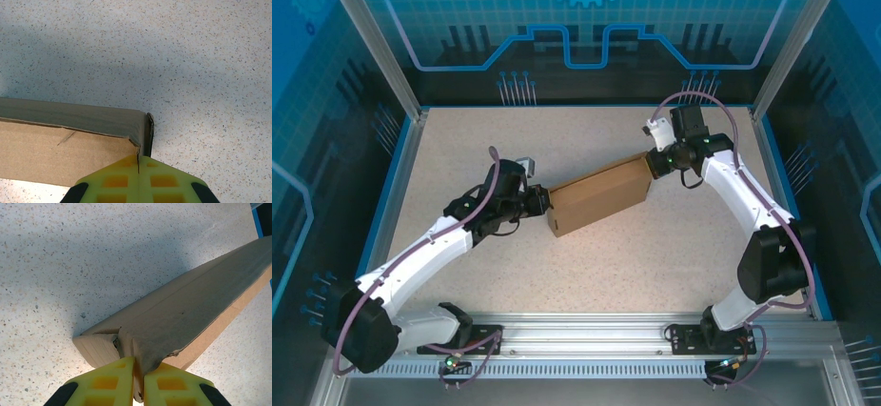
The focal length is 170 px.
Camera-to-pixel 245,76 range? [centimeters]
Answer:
27.9 cm
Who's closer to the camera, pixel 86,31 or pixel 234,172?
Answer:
Pixel 234,172
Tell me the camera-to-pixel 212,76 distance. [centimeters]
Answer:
28.2 cm
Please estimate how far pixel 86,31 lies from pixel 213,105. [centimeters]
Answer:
26.4 cm
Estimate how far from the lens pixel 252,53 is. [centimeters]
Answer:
28.6 cm
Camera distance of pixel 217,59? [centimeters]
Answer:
28.7 cm
